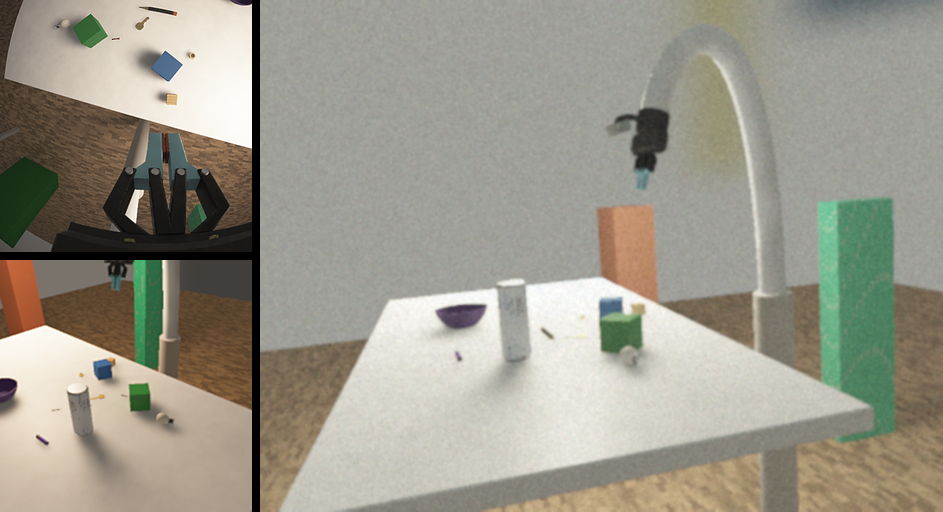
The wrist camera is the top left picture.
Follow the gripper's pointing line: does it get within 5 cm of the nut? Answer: no
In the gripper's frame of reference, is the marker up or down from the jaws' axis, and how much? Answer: up by 15.4 cm
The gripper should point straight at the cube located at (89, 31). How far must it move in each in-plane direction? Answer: left by 16.4 cm and up by 10.1 cm
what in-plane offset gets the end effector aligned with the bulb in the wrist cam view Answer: left by 26.4 cm and up by 14.2 cm
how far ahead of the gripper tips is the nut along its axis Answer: 29.1 cm
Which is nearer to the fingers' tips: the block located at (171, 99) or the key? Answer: the block
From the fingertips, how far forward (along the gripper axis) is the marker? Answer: 32.2 cm
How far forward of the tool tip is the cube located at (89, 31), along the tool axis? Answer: 25.6 cm
